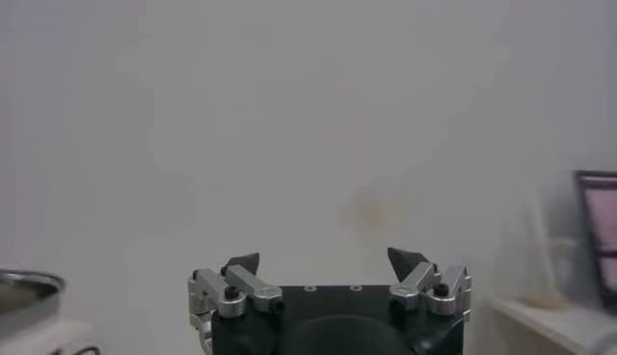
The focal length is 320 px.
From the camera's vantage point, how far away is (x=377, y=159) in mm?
652

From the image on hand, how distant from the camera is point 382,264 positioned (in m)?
0.64

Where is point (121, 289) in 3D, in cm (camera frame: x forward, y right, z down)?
(62.6, -37.6, 21.2)

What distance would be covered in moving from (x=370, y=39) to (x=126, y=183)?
0.59m

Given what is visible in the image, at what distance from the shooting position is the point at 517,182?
2.147ft

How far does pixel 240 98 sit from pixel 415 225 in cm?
44.2

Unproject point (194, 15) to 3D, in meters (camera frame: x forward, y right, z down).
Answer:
(0.658, -0.244, -0.349)

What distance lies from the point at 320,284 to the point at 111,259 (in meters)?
0.42

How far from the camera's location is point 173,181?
2.116 feet

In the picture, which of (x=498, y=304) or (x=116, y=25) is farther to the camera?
(x=116, y=25)

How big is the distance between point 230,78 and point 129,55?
0.712ft

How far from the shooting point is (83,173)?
2.142 ft

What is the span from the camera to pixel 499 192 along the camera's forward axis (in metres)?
0.65

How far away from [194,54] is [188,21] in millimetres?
71

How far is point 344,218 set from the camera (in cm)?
64.2

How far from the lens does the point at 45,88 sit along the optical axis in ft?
2.13

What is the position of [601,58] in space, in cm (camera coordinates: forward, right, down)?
(67.3, 62.0, -26.6)

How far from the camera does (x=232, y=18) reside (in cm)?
65.8

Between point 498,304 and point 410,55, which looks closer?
point 498,304

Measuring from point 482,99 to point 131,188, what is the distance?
0.75 m
